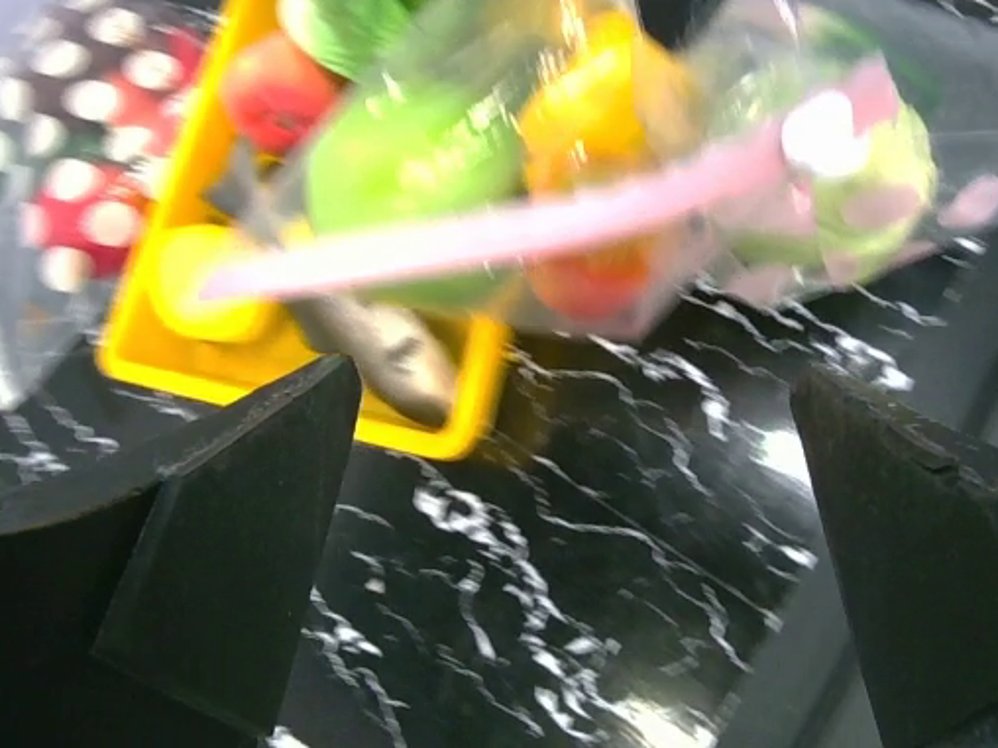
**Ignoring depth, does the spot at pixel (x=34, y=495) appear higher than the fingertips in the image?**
no

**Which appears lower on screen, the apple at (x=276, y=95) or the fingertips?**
the fingertips

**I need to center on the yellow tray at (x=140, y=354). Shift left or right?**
left

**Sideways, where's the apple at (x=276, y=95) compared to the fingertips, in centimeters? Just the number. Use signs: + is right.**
-19.1

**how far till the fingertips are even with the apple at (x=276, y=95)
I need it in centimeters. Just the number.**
31.0

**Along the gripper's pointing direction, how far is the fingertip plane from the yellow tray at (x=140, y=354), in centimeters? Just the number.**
18.1

